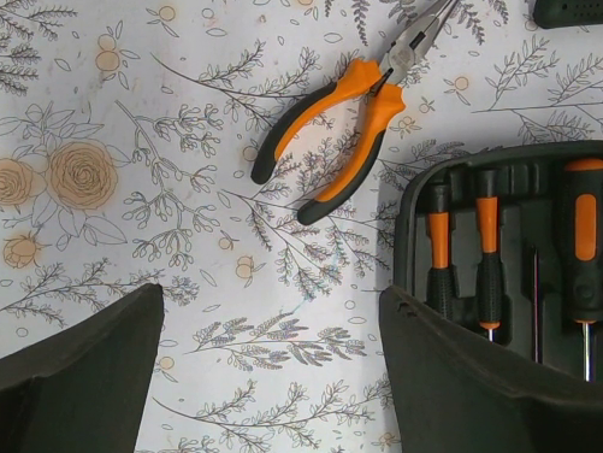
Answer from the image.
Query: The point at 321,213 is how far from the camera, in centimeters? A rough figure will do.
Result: Somewhere near 27 centimeters.
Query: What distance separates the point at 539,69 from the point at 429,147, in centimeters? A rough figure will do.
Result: 8 centimeters or so.
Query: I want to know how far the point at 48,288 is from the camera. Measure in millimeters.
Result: I'd say 262 millimeters.
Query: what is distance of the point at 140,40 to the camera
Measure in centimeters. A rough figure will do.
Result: The depth is 26 centimeters.
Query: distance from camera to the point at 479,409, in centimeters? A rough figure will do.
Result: Roughly 8 centimeters.
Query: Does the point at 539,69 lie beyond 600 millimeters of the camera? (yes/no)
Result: No
